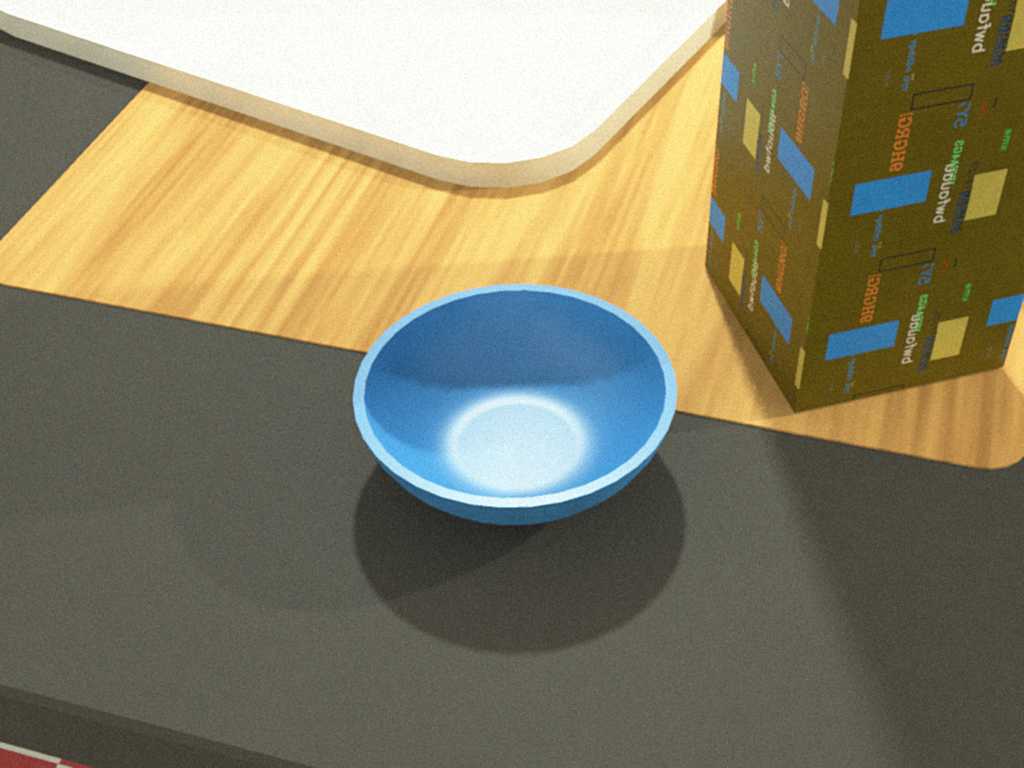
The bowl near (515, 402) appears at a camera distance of 40.8 cm.
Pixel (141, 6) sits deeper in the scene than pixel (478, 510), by 24.9 cm.
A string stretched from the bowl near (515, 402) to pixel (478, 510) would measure 6.5 cm.
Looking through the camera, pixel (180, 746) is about 33.5 cm away.
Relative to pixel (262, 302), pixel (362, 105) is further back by 8.2 cm.
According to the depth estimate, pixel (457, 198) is 49.2 cm from the camera.
